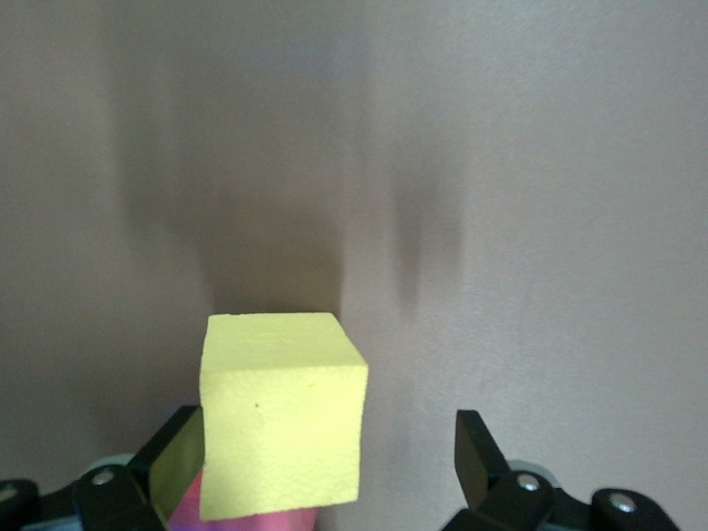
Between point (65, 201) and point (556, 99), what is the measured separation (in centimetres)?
23.7

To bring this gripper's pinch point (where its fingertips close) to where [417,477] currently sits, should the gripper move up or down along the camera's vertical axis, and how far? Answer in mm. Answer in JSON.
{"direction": "down", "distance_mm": 48}

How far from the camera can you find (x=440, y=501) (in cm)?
22.9

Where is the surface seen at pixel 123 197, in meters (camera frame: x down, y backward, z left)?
(-0.036, -0.210, 0.115)

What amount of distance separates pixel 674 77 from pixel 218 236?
21.2cm

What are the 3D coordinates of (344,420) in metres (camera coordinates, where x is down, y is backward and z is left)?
(0.052, -0.149, 0.004)

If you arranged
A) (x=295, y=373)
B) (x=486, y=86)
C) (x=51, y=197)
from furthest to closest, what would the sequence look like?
(x=51, y=197), (x=486, y=86), (x=295, y=373)

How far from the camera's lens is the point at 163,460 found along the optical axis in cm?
12.0

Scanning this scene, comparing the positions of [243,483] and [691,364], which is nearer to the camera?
[243,483]

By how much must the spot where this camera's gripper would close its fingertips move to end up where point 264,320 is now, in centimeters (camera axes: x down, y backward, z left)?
(-4.1, -2.2, 3.0)

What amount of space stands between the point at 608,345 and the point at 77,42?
0.939ft

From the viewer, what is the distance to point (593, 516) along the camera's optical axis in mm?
97

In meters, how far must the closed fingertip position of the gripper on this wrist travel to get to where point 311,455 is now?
0.017

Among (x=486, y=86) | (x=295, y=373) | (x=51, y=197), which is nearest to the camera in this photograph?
(x=295, y=373)

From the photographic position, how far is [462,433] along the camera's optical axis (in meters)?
0.140

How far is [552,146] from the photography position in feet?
0.613

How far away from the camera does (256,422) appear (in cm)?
14.3

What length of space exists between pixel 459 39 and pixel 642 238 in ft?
0.393

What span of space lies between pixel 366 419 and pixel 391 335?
48 mm

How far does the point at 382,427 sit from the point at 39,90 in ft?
0.773

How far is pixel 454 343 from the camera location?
0.210 metres

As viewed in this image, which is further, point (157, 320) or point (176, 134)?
point (157, 320)

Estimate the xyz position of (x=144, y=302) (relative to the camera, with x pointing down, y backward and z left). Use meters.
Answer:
(0.017, -0.220, 0.110)

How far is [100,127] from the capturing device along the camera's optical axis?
0.203 m

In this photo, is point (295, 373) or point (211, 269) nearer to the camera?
point (295, 373)

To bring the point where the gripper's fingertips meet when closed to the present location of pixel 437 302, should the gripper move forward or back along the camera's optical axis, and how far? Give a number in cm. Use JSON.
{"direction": "forward", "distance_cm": 4.2}

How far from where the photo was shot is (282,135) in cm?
19.7
